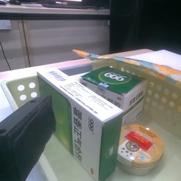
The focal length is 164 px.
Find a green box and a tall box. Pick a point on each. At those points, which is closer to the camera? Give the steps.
Green box: at (114, 85), depth ≈ 24.2 cm
Tall box: at (78, 120), depth ≈ 17.9 cm
Depths: 17.9 < 24.2
Answer: tall box
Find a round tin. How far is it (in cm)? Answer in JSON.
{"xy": [140, 147], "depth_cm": 21.3}
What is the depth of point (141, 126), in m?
0.249
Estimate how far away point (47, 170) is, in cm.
12.6
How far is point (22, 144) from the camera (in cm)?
6.3
